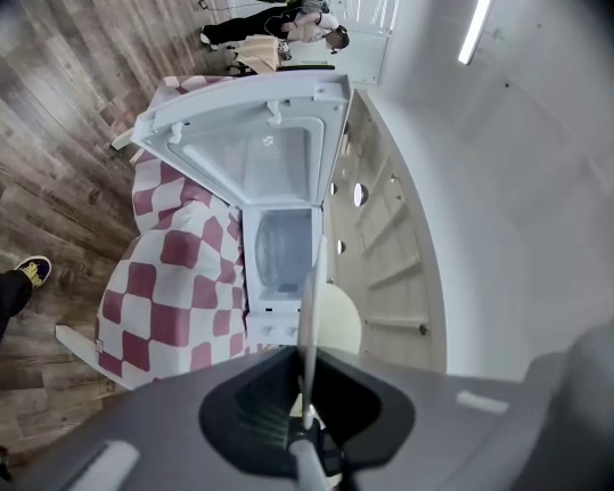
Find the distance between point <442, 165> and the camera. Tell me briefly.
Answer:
Point <442, 165> is at a depth of 1.851 m.
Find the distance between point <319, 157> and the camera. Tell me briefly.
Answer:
Point <319, 157> is at a depth of 0.248 m.
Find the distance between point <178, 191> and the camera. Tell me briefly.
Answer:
Point <178, 191> is at a depth of 0.303 m.
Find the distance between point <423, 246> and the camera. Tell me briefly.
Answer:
Point <423, 246> is at a depth of 1.590 m.
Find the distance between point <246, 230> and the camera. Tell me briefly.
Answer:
Point <246, 230> is at a depth of 0.507 m.
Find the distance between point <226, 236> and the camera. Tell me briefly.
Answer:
Point <226, 236> is at a depth of 0.422 m.
